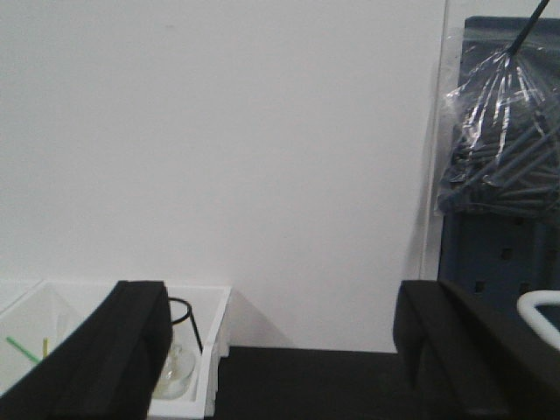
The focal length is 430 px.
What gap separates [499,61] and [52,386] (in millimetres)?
676

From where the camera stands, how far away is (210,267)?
728 mm

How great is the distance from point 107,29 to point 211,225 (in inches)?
13.21

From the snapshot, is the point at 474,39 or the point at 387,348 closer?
the point at 474,39

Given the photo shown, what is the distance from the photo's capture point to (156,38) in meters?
0.646

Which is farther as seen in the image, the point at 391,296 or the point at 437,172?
the point at 391,296

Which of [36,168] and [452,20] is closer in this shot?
[452,20]

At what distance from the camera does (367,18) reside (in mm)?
633

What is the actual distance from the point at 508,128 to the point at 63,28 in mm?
655

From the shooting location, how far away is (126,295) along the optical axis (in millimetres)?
105

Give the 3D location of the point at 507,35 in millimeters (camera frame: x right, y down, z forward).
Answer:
(322, -226, 608)

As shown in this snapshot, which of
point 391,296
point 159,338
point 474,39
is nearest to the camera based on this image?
point 159,338

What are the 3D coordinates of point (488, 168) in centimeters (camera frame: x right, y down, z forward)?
(28.6, -3.8, 58.6)

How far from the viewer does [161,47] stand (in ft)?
2.127

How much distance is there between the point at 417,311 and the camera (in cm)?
9.7

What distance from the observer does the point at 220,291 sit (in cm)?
72.5

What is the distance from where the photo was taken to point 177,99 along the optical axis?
665mm

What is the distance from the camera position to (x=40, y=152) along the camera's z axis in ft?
2.260

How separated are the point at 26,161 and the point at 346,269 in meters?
0.545

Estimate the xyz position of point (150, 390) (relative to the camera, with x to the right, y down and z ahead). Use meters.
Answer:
(-0.029, 0.045, 0.100)

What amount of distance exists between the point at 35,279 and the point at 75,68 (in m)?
0.361

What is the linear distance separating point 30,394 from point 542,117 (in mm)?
667

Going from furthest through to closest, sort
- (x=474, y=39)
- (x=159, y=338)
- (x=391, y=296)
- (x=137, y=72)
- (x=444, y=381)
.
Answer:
(x=391, y=296) > (x=137, y=72) > (x=474, y=39) > (x=159, y=338) > (x=444, y=381)
